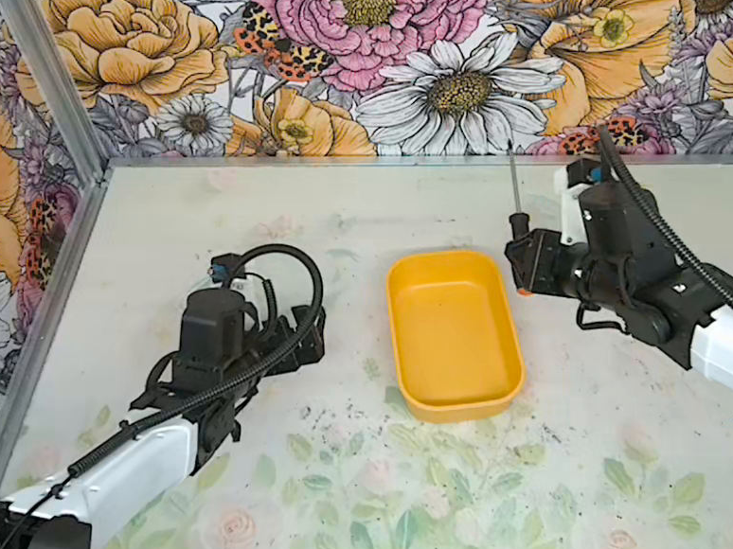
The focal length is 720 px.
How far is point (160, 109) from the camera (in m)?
1.202
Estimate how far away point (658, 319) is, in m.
0.596
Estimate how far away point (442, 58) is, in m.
1.119
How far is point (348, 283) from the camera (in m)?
1.085
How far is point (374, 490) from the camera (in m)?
0.880
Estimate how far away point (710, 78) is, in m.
1.160
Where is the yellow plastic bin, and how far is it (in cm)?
(455, 340), 99.7 cm
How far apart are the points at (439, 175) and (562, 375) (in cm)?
42.0
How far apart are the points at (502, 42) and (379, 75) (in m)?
0.200
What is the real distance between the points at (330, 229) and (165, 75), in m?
0.359
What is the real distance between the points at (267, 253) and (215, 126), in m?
0.528
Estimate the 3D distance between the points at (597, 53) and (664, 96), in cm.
15.8
